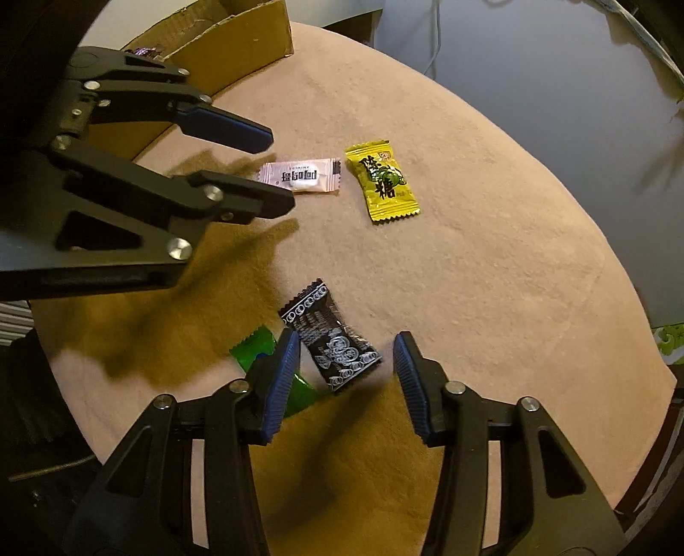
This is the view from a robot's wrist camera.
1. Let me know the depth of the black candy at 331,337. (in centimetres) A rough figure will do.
12 centimetres
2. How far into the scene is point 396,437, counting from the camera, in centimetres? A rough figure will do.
12 centimetres
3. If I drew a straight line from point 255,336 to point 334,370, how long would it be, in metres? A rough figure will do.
0.04 metres
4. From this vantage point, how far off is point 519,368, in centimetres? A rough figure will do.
12 centimetres
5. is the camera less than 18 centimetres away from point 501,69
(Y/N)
N
